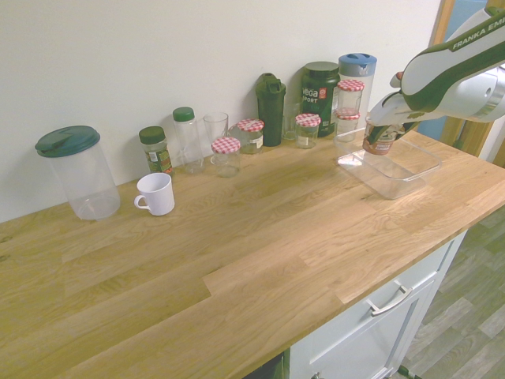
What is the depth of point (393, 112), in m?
0.65
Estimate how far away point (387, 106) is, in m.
0.64
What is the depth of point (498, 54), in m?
0.38
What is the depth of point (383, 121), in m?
0.67
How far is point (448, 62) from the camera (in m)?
0.44
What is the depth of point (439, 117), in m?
0.72
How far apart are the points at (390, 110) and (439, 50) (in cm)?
18.2
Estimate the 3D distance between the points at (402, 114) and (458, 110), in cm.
16.7
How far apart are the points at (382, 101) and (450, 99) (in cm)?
17.3
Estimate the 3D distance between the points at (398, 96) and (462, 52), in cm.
20.0
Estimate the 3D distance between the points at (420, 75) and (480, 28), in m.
0.09
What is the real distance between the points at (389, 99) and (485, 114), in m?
0.17
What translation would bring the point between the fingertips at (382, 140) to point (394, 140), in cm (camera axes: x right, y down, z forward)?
3.2, -0.2, -0.1
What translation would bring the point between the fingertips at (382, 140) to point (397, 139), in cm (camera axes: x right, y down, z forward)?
3.5, -0.3, -0.9
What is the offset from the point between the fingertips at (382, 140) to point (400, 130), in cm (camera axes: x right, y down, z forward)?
3.6, -2.2, -2.3
